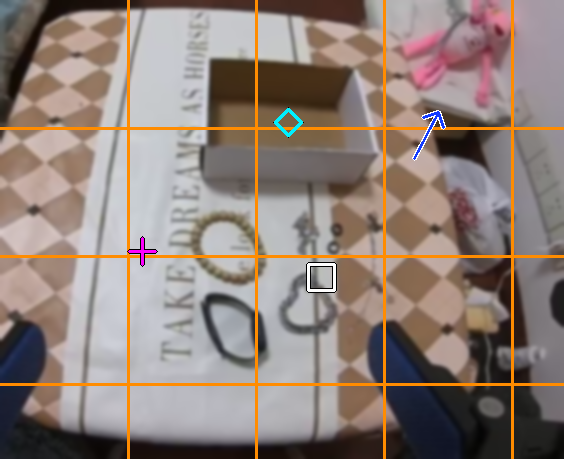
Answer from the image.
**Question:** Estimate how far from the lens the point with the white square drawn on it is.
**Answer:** About 16.3 inches.

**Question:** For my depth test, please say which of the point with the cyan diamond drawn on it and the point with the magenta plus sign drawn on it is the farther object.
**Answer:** The point with the cyan diamond drawn on it sits farther back.

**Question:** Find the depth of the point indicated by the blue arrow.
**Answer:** 37.0 inches or so.

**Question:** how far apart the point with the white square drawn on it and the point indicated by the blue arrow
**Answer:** That's roughly 28.7 inches.

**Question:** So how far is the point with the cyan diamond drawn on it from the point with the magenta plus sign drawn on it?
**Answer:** 9.3 inches or so.

